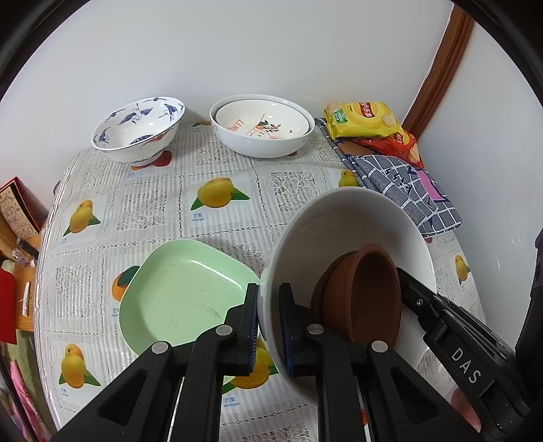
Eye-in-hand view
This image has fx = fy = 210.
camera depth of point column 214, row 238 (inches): 10.7
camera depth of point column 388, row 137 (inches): 16.2
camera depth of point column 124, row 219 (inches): 10.2
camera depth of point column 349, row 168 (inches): 15.4
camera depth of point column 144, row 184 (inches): 11.8
